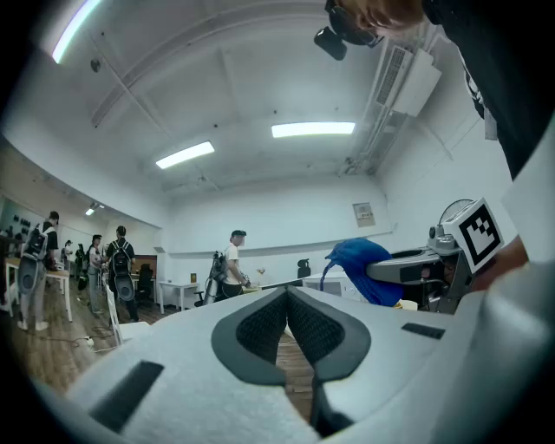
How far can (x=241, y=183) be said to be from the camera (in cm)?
307.0

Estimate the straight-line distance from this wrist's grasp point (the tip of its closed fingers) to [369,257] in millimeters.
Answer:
121

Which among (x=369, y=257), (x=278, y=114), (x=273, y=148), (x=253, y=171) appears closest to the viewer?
(x=369, y=257)

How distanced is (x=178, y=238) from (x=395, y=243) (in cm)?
529.8

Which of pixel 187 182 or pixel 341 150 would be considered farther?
pixel 187 182

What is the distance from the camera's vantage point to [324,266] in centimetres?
251.1

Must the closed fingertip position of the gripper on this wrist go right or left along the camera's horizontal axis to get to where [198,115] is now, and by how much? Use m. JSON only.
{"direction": "left", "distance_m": 1.425}

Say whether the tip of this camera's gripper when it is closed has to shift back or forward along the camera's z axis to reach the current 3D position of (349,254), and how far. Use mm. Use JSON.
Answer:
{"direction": "forward", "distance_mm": 56}

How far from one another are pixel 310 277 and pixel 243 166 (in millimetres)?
2734

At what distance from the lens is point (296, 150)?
98.68 inches

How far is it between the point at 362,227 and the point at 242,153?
2983 mm

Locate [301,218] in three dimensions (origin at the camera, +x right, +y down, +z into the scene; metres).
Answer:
(0.409, -0.082, 2.752)

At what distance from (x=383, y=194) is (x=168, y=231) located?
225.25 inches

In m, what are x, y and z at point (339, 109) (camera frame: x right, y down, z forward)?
(0.979, -1.936, 1.720)

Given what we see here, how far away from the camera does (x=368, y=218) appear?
2612 mm

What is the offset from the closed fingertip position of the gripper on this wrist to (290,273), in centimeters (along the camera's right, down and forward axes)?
(17.1, 97.4, 243.4)

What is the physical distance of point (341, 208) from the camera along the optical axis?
273.4 cm

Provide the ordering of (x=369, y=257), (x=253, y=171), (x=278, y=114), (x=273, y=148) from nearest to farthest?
(x=369, y=257), (x=278, y=114), (x=273, y=148), (x=253, y=171)

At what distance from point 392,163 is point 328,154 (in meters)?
1.426

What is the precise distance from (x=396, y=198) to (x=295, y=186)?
2.278 meters

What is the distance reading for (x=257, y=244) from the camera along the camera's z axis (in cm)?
269.5

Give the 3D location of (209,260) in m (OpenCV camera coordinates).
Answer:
(-1.682, 0.878, 2.755)

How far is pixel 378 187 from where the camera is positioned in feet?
9.073

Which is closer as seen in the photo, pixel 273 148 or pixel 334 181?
pixel 273 148

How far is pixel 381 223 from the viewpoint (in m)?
2.543

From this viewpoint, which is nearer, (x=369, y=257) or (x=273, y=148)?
(x=369, y=257)

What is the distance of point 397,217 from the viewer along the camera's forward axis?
228.8cm
